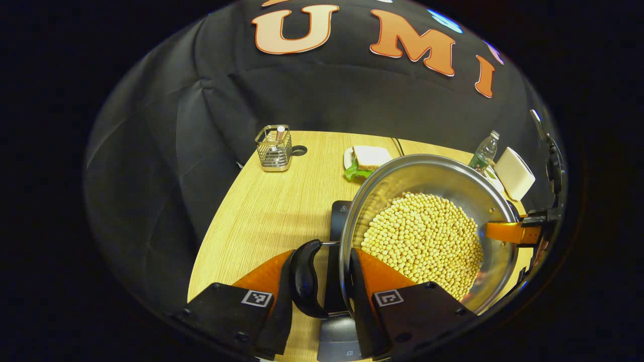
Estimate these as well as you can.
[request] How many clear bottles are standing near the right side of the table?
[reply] There is one clear bottle there.
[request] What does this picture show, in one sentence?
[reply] A fisheye view shows a gripper with orange fingers at a light wooden table, where a metal pot holds many pale, bean-like pieces in front of a black cloth backdrop.
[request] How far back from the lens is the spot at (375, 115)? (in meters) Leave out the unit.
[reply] 0.543
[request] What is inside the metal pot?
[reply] Many small, round, pale yellow pieces that look like beans are inside the pot.
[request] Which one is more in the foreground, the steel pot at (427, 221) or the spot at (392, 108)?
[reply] steel pot at (427, 221)
